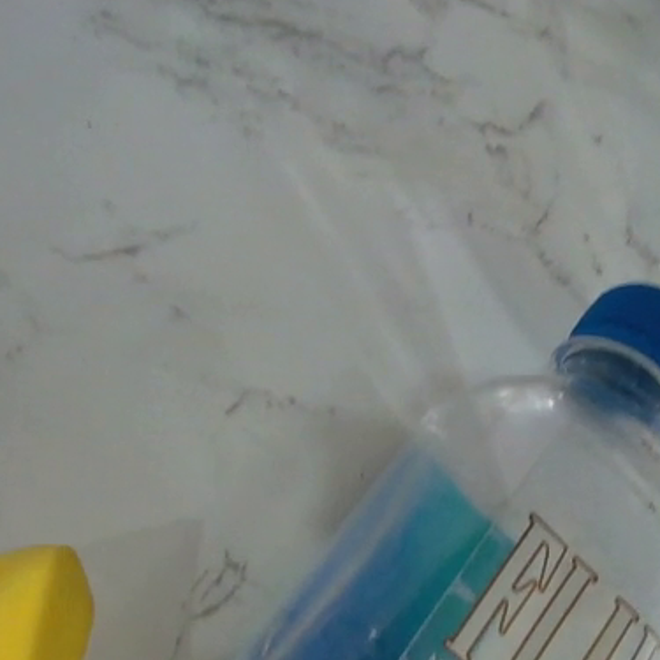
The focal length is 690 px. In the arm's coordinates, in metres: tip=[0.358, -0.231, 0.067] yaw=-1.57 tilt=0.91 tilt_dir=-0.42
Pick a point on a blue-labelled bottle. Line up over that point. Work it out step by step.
Blue-labelled bottle: at (474, 646)
Where the gripper would land: (413, 585)
Offset right in the image ≈ 0.008 m
Offset up in the image ≈ -0.008 m
Image right, in the arm's axes = (cos(yaw), sin(yaw)) = (cos(-1.57), sin(-1.57)) = (0.001, -1.000)
Image up, in the arm's axes = (-sin(yaw), cos(yaw)) = (1.000, 0.001)
Move = offset right × image right + offset up × image up = 0.008 × (0.001, -1.000) + (-0.008) × (1.000, 0.001) = (-0.008, -0.008) m
Target = tip + move = (0.358, -0.231) + (-0.008, -0.008) = (0.350, -0.239) m
Distance to move = √((-0.008)² + (-0.008)²) = 0.011 m
Lined up already (within 0.02 m)? 0.011 < 0.02, so yes
